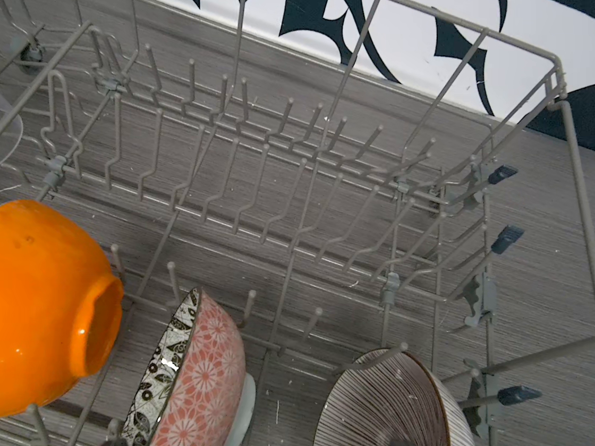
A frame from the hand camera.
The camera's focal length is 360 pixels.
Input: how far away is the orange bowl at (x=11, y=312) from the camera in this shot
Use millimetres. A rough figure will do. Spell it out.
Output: one hundred forty-seven millimetres
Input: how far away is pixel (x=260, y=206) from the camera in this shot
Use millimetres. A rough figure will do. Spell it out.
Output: three hundred sixty-seven millimetres
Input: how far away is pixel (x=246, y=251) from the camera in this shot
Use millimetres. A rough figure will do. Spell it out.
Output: three hundred thirty-seven millimetres
